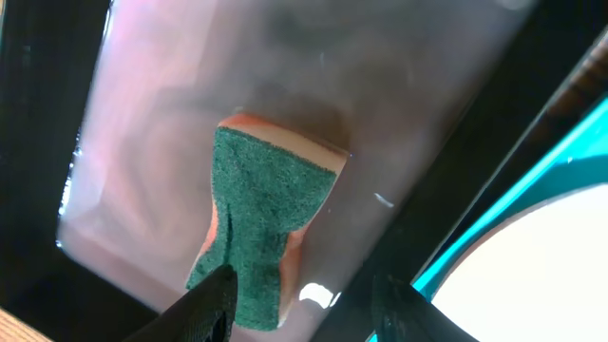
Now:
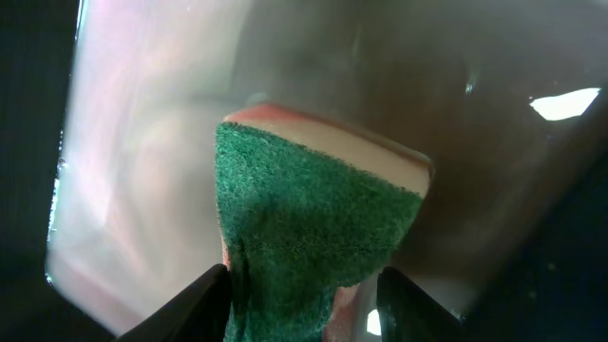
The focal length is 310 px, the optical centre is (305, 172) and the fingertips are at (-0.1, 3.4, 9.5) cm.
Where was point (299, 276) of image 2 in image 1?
[265, 221]
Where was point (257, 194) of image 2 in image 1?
[240, 171]
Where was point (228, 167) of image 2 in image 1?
[221, 155]
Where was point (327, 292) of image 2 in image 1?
[282, 234]
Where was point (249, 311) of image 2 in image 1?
[232, 247]
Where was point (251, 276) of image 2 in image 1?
[233, 225]
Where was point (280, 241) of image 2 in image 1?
[253, 200]
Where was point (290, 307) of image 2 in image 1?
[259, 241]
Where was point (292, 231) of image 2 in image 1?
[261, 194]
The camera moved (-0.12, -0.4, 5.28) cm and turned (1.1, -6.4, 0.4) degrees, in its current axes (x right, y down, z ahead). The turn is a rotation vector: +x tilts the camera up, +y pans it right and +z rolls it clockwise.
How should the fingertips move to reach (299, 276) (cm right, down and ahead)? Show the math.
Match in image 1: (265, 221)
Lens distortion: small
With the camera's turn undone = (265, 221) rotated by (-1.1, 6.4, -0.4) degrees = (300, 227)
Parallax in y = 227 - 276 = -49 px
Pixels from centre = 227 - 172 = 55 px
Depth = (focal length * move down - pixels from centre * move ahead) / parallax = (310 * (-0.4) - 55 * 5.28) / (-49) = (-124 - 290.4) / (-49) = -414.4 / (-49) = 8.5 cm
Right of the camera = (x - centre x) * depth / focal length = (299 - 305) * 8.5 / 310 = -0.2 cm
Down from the camera = (y - centre y) * depth / focal length = (276 - 172) * 8.5 / 310 = 2.9 cm
From the fingertips = (right, down, depth) - fingertips = (-0.2, 2.9, 8.5) - (-0.1, 3.4, 9.5) = (-0.1, -0.5, -1.0) cm
Would closing now pinch that exact spot? yes
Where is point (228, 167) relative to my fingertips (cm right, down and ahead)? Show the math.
Match in image 1: (221, 155)
Lens distortion: small
With the camera's turn undone = (221, 155) rotated by (-1.1, 6.4, -0.4) degrees = (257, 162)
Parallax in x = 257 - 228 = 29 px
Pixels from centre = 257 - 305 = -48 px
Depth = (focal length * move right - pixels from centre * move ahead) / parallax = (310 * (-0.12) - (-48) * 5.28) / 29 = (-37.2 - (-253.44)) / 29 = 216.24 / 29 = 7.5 cm
Right of the camera = (x - centre x) * depth / focal length = (228 - 305) * 7.5 / 310 = -1.9 cm
Down from the camera = (y - centre y) * depth / focal length = (167 - 172) * 7.5 / 310 = -0.1 cm
From the fingertips = (right, down, depth) - fingertips = (-1.9, -0.1, 7.5) - (-0.1, 3.4, 9.5) = (-1.8, -3.5, -2.0) cm
Would closing now pinch that exact spot? no
